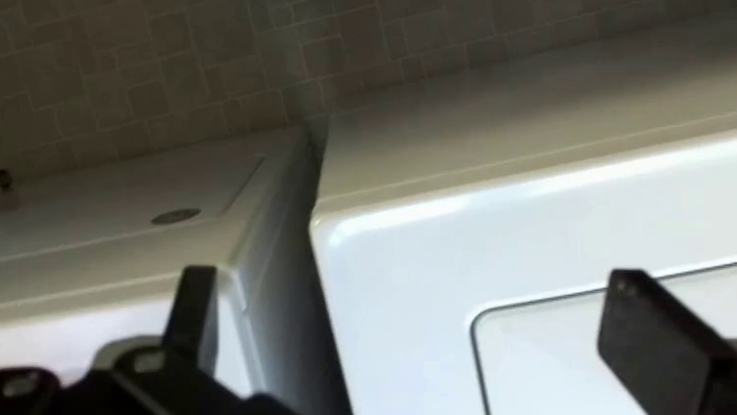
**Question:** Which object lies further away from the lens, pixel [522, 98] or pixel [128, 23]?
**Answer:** pixel [128, 23]

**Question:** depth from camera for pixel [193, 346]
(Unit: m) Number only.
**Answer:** 0.121

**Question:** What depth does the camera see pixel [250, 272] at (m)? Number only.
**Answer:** 0.491

